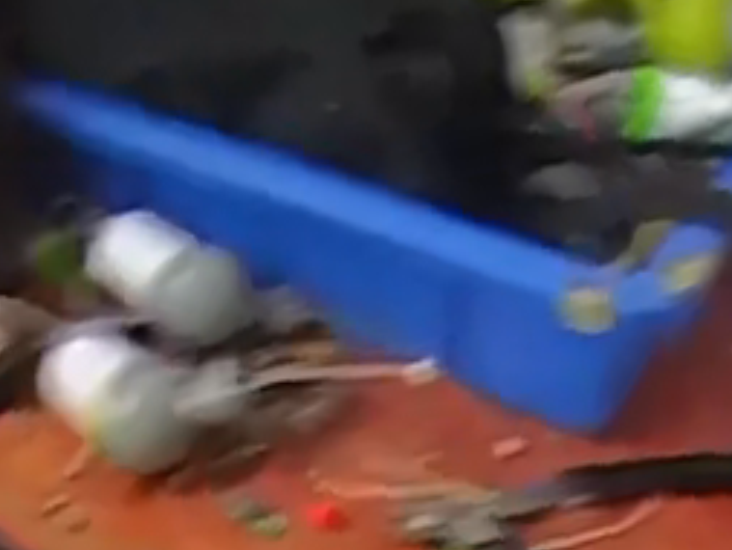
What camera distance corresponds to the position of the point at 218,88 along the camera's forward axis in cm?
62.3

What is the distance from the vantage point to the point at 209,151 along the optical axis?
62.3cm

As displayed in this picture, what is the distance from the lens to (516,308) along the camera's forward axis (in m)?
0.60

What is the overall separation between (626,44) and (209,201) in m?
0.22

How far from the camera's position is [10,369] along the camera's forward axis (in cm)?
61.3

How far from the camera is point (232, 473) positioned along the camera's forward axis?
1.936 feet

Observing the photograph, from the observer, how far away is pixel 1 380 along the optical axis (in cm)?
60.8

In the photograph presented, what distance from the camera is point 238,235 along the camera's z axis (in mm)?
623

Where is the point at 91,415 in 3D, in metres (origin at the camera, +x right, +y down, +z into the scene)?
(-0.095, 0.049, 0.577)

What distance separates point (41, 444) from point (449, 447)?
145mm

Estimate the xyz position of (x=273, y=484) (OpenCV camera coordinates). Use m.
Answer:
(-0.032, 0.073, 0.586)

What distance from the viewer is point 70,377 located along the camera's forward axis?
1.951ft

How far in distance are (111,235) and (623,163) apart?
0.20 m

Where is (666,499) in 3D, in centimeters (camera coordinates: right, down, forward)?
(10.1, 7.6, 59.5)

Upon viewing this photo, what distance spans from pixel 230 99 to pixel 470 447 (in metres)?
0.15

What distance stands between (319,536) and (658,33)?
30.1 centimetres

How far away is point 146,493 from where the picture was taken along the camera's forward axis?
0.58 metres
